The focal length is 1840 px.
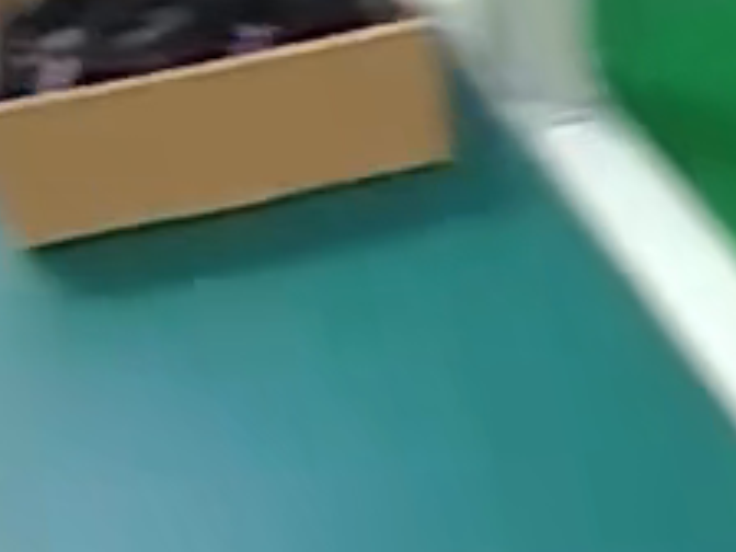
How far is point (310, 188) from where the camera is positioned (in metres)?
0.79

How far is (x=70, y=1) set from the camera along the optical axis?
831 millimetres

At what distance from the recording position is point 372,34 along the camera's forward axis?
0.76 meters

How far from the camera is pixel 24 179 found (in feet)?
2.53

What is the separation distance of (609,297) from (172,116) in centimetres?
19.8

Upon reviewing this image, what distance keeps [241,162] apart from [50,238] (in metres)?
0.09

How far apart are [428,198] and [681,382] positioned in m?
0.16

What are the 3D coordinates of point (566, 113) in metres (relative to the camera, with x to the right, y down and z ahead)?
(0.090, -0.074, 0.829)

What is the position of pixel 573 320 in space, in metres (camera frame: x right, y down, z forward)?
(0.080, 0.017, 0.709)

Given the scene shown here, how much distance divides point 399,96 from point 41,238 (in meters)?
0.17

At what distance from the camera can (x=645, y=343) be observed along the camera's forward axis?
0.68 m

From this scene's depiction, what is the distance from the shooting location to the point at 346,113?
77.4 cm

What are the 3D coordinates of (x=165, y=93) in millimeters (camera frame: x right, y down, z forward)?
(-82, -74, 759)

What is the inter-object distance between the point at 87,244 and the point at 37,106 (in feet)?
0.26

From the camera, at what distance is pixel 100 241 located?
31.53 inches

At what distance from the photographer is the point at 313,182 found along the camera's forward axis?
31.16 inches

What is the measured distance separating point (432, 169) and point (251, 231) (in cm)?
8.3

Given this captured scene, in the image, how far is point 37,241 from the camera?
79.6 cm
